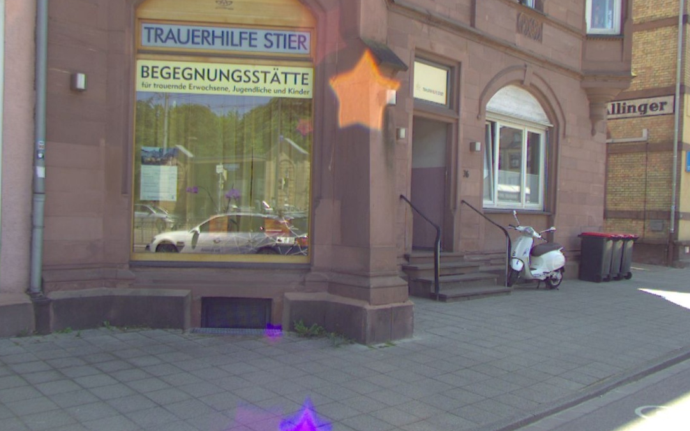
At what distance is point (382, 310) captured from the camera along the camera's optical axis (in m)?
6.81

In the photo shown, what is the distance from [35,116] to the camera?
6.14 metres

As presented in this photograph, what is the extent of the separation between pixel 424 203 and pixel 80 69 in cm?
717

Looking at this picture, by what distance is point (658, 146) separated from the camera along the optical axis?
2108 centimetres

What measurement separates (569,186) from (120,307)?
36.2ft

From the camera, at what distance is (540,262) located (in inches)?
484

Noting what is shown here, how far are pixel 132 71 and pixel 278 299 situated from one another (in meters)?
2.98

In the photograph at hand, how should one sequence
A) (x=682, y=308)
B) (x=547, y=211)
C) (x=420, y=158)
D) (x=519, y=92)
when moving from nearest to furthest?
(x=682, y=308)
(x=420, y=158)
(x=519, y=92)
(x=547, y=211)

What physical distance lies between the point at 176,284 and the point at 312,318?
155 centimetres

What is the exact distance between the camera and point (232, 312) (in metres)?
7.13

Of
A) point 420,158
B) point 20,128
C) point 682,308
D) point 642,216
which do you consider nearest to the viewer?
point 20,128

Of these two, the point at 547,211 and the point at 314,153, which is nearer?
the point at 314,153

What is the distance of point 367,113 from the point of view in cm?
699

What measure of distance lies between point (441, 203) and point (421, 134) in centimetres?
134

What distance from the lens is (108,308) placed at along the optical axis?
659cm

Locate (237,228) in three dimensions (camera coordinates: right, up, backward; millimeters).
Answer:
(-1351, -159, -7843)

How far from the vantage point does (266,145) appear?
779 centimetres

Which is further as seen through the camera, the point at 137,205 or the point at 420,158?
the point at 420,158

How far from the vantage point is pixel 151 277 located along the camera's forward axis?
22.7 feet

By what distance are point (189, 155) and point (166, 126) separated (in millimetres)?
428

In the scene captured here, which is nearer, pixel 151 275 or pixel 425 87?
pixel 151 275

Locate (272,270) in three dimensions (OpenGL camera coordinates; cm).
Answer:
(-85, -62, -732)

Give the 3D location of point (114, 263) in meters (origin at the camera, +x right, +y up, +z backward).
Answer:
(-2.56, -0.52, -6.81)
